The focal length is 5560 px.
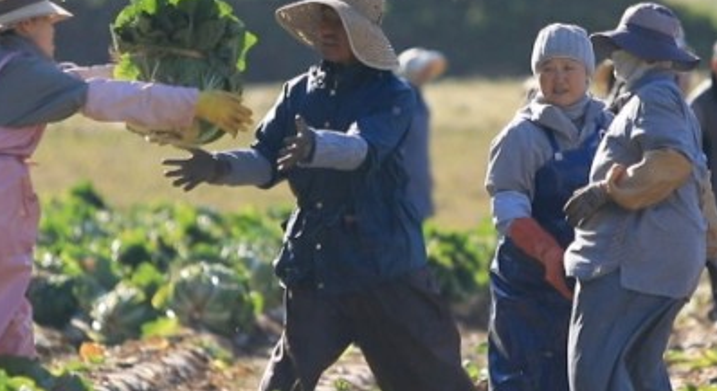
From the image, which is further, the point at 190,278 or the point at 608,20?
the point at 608,20

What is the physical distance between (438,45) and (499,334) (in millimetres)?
52806

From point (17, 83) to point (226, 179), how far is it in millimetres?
974

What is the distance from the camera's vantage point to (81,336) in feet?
92.3

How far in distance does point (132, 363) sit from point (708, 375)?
9.99 ft

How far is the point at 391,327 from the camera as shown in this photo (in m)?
17.8

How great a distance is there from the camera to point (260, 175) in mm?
17366

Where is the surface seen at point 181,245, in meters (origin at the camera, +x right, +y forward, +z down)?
(-1.09, 34.08, 0.31)

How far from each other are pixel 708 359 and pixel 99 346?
3.00m

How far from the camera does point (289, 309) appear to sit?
17987 millimetres

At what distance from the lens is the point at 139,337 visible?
2806cm

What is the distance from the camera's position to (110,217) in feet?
123

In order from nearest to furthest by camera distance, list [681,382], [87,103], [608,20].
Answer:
[87,103] < [681,382] < [608,20]

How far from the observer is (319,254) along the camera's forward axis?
1764 cm

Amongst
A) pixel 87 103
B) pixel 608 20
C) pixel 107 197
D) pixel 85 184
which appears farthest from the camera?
pixel 608 20

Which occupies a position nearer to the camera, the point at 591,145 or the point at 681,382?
the point at 591,145

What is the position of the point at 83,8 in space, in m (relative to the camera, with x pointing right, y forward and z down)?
(-3.48, 70.57, -2.38)

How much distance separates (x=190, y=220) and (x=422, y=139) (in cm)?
403

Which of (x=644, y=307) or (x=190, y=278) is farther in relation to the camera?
(x=190, y=278)

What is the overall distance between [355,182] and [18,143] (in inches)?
62.4

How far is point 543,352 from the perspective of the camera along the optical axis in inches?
743

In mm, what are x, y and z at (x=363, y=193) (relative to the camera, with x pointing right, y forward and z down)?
(14, 17611, -6)

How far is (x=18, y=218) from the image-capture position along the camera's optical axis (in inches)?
650
